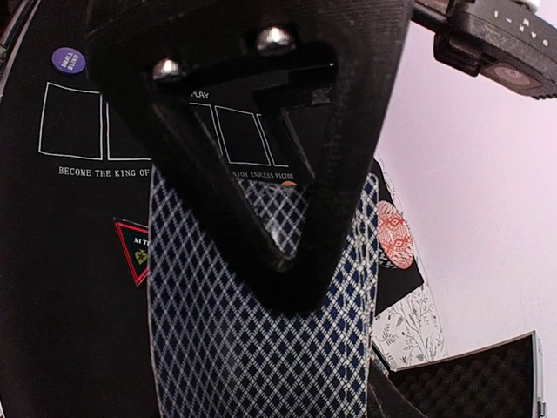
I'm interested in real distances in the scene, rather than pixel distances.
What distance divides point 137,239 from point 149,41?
246 millimetres

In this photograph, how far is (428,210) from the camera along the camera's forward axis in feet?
1.952

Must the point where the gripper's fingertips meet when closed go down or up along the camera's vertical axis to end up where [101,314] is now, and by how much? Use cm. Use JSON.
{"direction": "down", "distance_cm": 3.8}

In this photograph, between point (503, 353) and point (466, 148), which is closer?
point (503, 353)

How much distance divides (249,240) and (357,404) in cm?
5.0

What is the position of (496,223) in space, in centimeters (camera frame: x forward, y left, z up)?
(48.2, -43.0, -3.1)

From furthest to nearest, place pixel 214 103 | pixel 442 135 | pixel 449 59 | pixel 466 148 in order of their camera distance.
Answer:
pixel 442 135, pixel 466 148, pixel 214 103, pixel 449 59

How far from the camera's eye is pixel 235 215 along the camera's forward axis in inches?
2.66

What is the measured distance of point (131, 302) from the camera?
23.1 cm

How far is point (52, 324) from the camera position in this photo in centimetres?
17.5

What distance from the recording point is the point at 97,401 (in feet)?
0.564

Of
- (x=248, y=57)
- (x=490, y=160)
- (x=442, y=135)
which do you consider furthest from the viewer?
(x=442, y=135)

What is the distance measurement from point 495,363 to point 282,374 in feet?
1.058

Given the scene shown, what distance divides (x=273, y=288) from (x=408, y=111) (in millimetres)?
674

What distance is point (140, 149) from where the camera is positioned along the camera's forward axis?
0.978 feet

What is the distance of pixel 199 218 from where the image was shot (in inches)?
2.70

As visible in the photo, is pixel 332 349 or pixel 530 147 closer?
pixel 332 349

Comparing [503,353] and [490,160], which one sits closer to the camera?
[503,353]

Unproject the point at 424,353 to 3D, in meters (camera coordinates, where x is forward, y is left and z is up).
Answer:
(0.474, -0.275, -0.279)

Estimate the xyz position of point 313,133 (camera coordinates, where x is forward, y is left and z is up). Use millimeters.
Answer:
(524, -61, 134)

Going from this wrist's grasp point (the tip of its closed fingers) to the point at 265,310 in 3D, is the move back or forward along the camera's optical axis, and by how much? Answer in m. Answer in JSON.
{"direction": "back", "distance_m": 0.020}

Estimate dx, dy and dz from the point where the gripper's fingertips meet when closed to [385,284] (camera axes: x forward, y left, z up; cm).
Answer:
(38.3, -17.8, -7.9)

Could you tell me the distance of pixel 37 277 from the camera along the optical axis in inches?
7.06

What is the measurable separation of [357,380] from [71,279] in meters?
0.239

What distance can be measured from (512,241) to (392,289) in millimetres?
268

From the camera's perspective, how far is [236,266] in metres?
0.072

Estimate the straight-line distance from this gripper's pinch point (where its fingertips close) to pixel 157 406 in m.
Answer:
0.195
